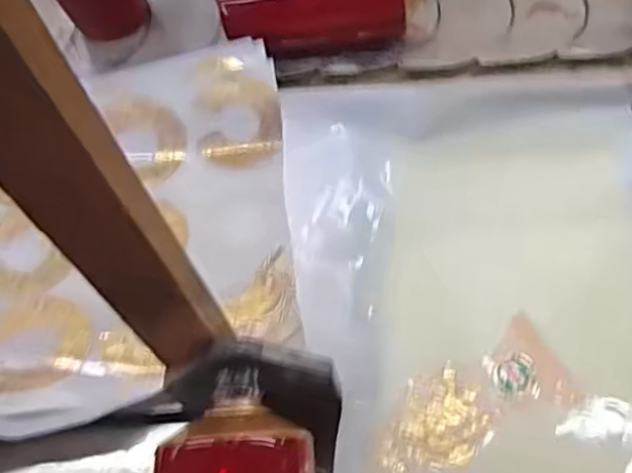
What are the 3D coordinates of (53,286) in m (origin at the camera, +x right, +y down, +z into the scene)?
(-0.200, 0.036, 0.525)

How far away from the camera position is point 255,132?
568mm

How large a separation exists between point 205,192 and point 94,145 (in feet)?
1.054

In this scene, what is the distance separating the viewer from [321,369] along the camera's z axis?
372mm

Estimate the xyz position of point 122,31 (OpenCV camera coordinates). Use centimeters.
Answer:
(-19.1, -20.9, 64.3)

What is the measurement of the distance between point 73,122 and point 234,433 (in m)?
0.179

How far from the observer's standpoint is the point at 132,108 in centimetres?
57.9

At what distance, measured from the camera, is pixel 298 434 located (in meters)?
0.343

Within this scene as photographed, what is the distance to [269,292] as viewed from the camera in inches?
19.61

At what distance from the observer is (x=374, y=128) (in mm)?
553

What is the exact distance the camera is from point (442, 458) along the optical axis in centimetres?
41.9

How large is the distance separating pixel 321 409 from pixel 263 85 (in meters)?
0.299

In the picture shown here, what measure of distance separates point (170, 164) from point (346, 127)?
16.3 centimetres

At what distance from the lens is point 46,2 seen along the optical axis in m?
0.641

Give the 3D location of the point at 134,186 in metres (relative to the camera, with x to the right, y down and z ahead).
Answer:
(-0.071, -0.021, 0.263)

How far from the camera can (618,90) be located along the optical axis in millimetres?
534
